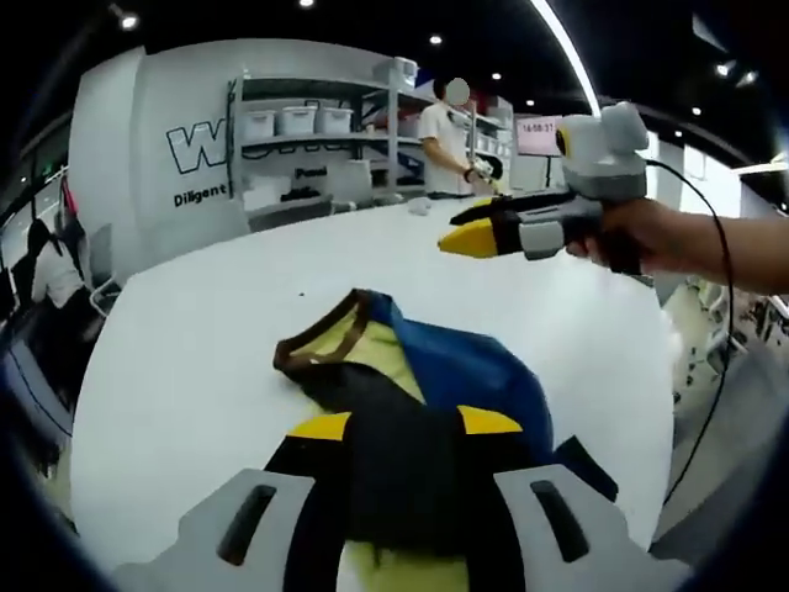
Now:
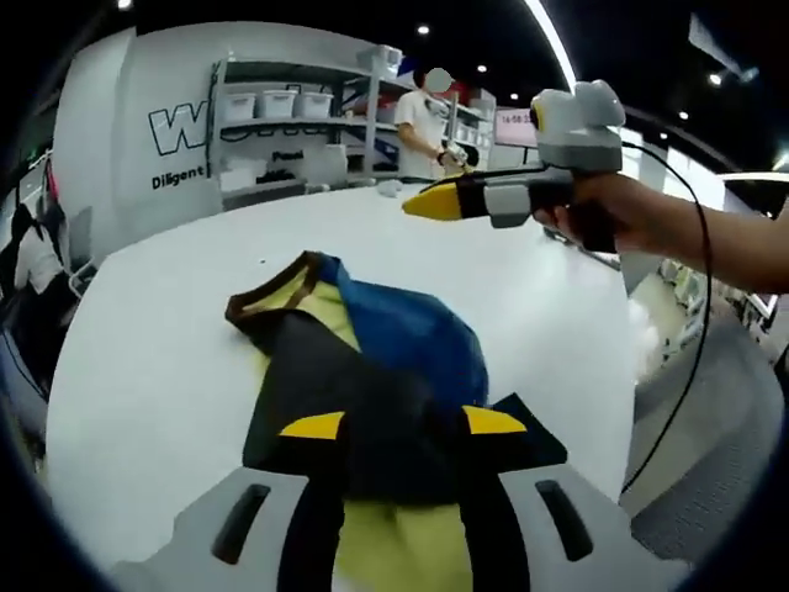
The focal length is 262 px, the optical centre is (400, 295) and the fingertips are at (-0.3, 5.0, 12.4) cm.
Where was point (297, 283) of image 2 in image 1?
[347, 323]
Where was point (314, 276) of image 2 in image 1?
[366, 316]
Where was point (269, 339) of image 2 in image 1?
[325, 391]
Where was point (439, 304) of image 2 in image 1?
[500, 346]
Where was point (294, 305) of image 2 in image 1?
[346, 350]
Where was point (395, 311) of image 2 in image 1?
[456, 358]
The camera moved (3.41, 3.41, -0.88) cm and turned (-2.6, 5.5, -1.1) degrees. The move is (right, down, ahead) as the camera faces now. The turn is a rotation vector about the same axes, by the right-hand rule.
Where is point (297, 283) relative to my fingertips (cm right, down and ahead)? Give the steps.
In image 1: (347, 323)
Lens distortion: small
With the camera's turn undone = (347, 323) rotated by (2.6, -5.5, 1.1) degrees = (320, 310)
Parallax in y = 310 - 283 = 27 px
Pixels from centre = 310 - 295 = 15 px
Depth = (focal length * move down - pixels from centre * move ahead) / parallax = (262 * 3.41 - 15 * (-0.88)) / 27 = (893.42 - (-13.2)) / 27 = 906.62 / 27 = 33.6 cm
Right of the camera: about -13.9 cm
Down from the camera: about -1.7 cm
From the fingertips = (right, down, depth) - fingertips = (-13.9, -1.7, 33.6) - (-0.3, 5.0, 12.4) = (-13.6, -6.7, 21.2) cm
Between the fingers? no
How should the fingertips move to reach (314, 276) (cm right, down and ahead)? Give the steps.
In image 1: (366, 316)
Lens distortion: small
With the camera's turn undone = (366, 316) rotated by (2.6, -5.5, 1.1) degrees = (340, 303)
Parallax in y = 303 - 276 = 27 px
Pixels from centre = 303 - 295 = 8 px
Depth = (focal length * move down - pixels from centre * move ahead) / parallax = (262 * 3.41 - 8 * (-0.88)) / 27 = (893.42 - (-7.04)) / 27 = 900.46 / 27 = 33.4 cm
Right of the camera: about -11.3 cm
Down from the camera: about -2.5 cm
From the fingertips = (right, down, depth) - fingertips = (-11.3, -2.5, 33.4) - (-0.3, 5.0, 12.4) = (-11.0, -7.5, 21.0) cm
Between the fingers? no
